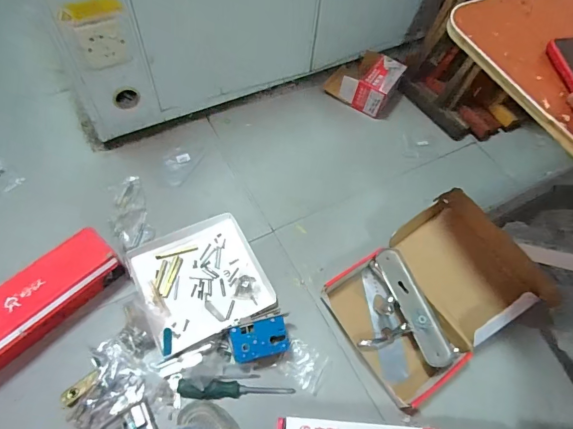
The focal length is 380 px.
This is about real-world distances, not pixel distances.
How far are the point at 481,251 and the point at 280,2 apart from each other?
67.6 cm

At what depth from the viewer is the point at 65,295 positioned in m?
0.649

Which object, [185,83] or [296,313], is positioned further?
[185,83]

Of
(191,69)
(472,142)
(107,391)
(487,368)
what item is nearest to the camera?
(107,391)

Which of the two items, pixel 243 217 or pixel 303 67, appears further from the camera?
pixel 303 67

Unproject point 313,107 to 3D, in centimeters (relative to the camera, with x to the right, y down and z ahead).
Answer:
(7.1, -27.5, 98.9)

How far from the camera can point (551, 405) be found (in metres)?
0.654

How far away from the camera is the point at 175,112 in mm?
912

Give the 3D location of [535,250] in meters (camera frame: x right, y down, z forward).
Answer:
(0.467, 0.068, 0.721)

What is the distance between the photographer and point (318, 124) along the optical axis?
971 millimetres

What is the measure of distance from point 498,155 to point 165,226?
792mm

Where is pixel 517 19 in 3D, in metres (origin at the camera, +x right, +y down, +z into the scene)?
(0.269, -0.228, 0.448)

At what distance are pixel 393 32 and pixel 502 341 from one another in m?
0.850

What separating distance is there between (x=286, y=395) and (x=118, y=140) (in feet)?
2.168

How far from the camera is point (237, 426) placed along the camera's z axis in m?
0.621

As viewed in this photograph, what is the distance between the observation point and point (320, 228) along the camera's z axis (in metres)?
0.814

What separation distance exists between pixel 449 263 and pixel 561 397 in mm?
279

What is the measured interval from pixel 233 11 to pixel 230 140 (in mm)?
281

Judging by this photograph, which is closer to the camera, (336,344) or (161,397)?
(161,397)

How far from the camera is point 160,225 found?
0.805 metres

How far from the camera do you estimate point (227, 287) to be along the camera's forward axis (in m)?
0.749

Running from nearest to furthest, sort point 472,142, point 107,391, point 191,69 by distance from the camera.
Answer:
point 107,391, point 191,69, point 472,142

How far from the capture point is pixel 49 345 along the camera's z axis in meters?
0.667
